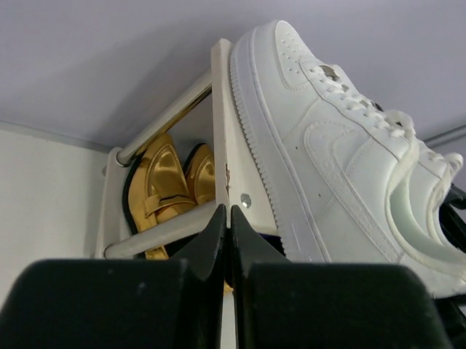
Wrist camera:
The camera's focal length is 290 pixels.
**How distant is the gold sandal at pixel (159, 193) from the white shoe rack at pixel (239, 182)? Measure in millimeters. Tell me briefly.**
Best guess: 241 mm.

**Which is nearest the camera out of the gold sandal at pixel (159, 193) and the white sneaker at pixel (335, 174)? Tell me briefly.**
It looks like the white sneaker is nearer.

